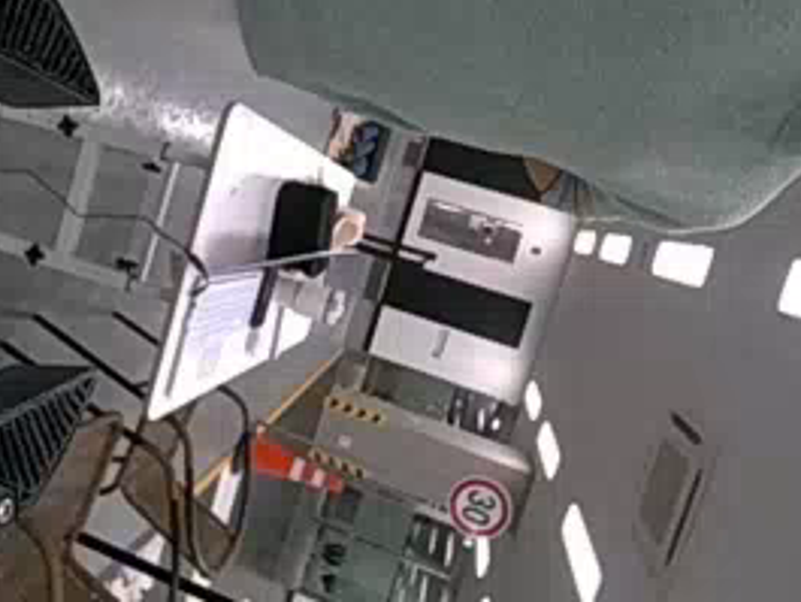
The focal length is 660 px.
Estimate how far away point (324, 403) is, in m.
7.604
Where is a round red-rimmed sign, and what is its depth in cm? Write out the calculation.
Position in the image: (479, 494)
Endpoints: (451, 508), (512, 508)
Size in pixels = 512 − 451 = 61 px
Real size ≈ 42.6 cm
Depth = focal length × real size / size in pixels = 660 × 42.6 / 61 = 460.9 cm
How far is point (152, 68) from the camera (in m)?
2.219
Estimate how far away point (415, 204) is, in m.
9.698
